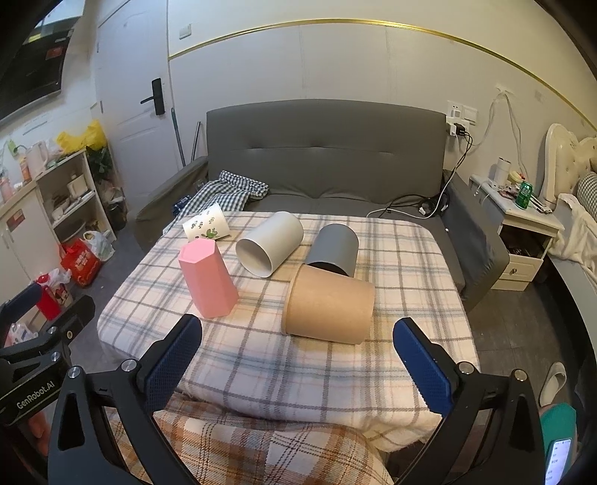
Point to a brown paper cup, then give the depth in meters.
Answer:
(328, 305), 0.219 meters

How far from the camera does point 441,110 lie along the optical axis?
76.4 cm

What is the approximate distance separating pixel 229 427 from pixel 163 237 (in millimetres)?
440

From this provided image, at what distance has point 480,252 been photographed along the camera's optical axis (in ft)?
1.760

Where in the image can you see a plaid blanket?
[261,448]

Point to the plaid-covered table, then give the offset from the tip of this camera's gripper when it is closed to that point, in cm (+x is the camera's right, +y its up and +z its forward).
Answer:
(299, 369), offset (-0.1, -9.5, 10.1)

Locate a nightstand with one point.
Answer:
[522, 239]

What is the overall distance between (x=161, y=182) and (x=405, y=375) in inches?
69.07

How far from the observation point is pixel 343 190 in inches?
38.73

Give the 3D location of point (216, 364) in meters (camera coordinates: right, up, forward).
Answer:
(-0.097, -0.134, 0.235)

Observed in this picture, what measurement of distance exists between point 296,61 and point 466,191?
0.943 metres

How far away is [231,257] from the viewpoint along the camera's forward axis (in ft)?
1.291

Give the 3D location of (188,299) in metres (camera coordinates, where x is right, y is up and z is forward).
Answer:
(-0.169, -0.074, 0.318)

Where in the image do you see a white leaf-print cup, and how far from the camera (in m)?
[206, 227], 0.397 m

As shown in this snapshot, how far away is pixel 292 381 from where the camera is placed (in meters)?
0.219

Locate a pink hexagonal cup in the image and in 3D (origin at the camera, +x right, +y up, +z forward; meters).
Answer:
(207, 278), at (-0.108, -0.033, 0.257)

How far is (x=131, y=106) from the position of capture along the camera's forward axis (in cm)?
104.4

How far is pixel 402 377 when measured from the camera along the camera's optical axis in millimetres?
209

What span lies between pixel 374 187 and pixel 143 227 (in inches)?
39.12

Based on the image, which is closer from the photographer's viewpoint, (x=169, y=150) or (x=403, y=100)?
(x=403, y=100)

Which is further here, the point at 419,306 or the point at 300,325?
the point at 419,306

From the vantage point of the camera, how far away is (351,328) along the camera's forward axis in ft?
0.715

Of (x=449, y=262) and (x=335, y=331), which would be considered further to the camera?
(x=449, y=262)
